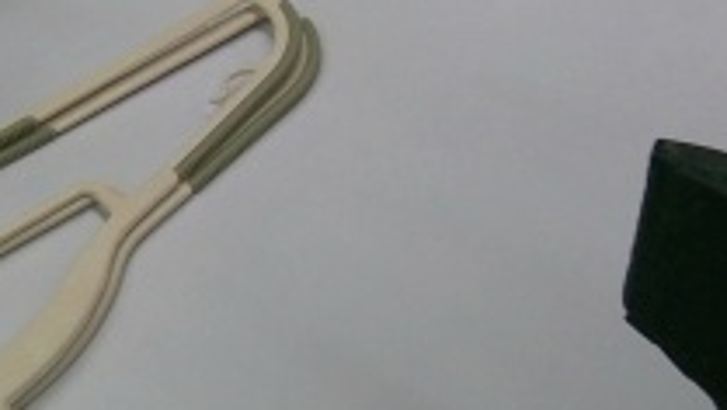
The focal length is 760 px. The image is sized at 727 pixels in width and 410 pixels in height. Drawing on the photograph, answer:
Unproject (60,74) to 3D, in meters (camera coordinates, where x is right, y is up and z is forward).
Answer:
(-0.148, 0.063, 0.348)

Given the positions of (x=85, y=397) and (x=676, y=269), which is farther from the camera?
(x=85, y=397)

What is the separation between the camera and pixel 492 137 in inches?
12.22

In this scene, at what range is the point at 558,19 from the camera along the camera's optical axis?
0.366m

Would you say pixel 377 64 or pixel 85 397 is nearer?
pixel 85 397

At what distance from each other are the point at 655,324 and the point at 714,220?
18 mm

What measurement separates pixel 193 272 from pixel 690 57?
8.97 inches

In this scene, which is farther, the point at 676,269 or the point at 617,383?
the point at 617,383

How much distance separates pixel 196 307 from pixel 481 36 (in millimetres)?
190

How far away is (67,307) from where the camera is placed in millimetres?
248

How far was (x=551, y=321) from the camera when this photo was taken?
25.1cm

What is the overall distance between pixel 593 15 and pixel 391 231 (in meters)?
0.164

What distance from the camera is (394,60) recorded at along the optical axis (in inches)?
13.69

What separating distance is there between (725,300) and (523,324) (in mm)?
163

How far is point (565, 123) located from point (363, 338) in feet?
0.423

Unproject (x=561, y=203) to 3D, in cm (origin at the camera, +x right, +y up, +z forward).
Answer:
(6.8, 0.2, 28.6)

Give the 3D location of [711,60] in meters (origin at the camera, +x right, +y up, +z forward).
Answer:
(0.142, 0.061, 0.342)

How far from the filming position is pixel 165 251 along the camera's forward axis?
270 millimetres

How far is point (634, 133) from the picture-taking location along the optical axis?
0.311m

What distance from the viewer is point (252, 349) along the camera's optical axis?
0.798ft

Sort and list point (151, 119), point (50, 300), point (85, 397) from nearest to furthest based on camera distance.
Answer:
point (85, 397), point (50, 300), point (151, 119)

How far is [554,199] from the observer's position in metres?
0.288

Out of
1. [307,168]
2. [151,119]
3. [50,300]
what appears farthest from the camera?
[151,119]
